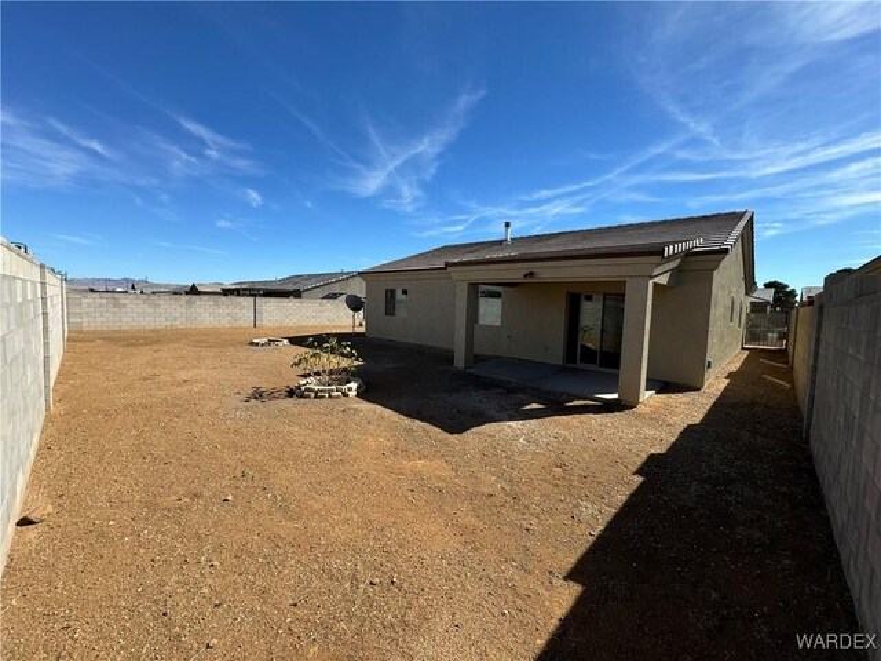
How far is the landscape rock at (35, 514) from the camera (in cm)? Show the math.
Endpoints: (17, 526), (52, 507)
True span ≈ 34.4 cm
Span in pixels = √((52 - 17)² + (526 - 507)²) = 40 px
Focal length ≈ 400 px
Depth = focal length × true span / span in pixels = 400 × 34.4 / 40 = 344.0 cm
